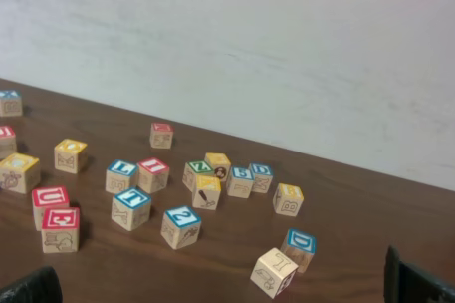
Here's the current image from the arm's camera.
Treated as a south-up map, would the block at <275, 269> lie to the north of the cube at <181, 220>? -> Yes
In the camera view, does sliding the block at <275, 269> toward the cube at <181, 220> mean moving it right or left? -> Left
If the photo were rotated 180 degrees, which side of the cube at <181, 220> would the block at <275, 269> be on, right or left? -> Left
